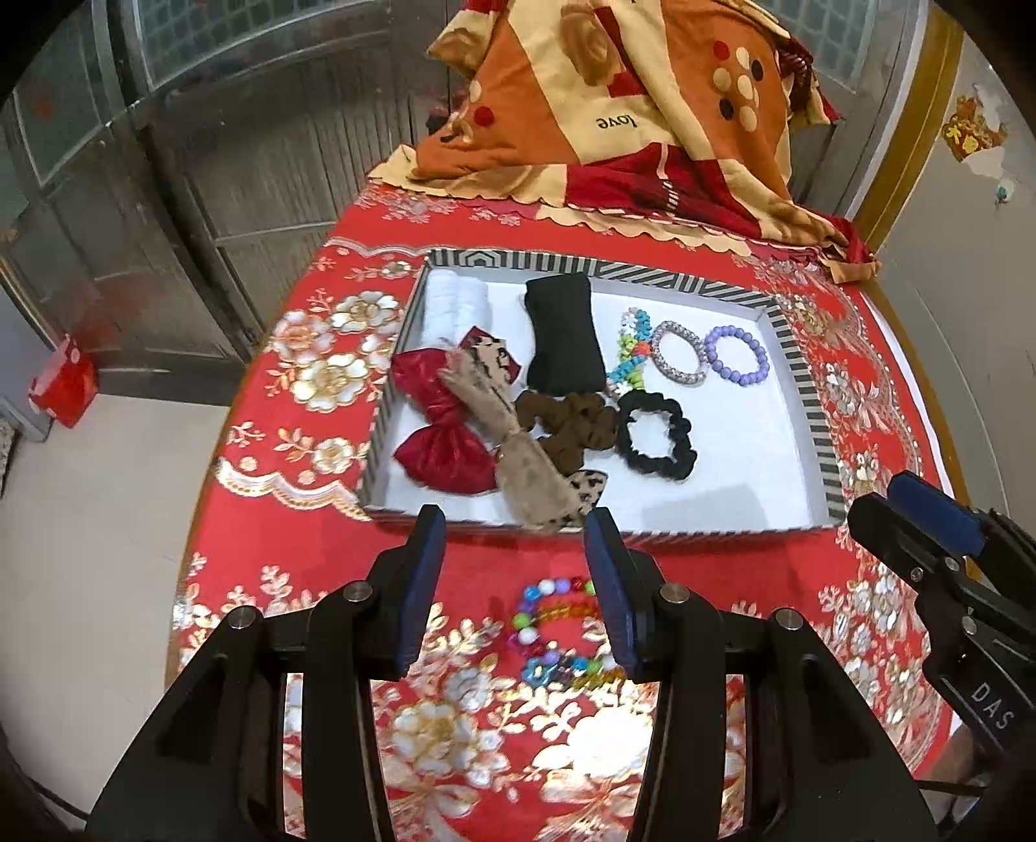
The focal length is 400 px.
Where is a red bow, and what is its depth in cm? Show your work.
Position in the image: (444, 457)
Edge pixels: (396, 353), (460, 493)
Apparent size = √((460 − 396)² + (493 − 353)²) = 154 px
True size ≈ 9.8 cm
Distance = focal length × true size / apparent size = 400 × 9.8 / 154 = 25.5 cm
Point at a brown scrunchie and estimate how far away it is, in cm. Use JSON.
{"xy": [577, 422], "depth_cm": 25.2}
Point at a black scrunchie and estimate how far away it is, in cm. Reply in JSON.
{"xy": [674, 466], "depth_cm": 25.1}
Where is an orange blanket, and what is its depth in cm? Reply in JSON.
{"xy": [660, 112], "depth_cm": 39.9}
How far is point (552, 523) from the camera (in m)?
0.210
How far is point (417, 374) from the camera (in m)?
0.250
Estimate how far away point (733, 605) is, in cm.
21.5
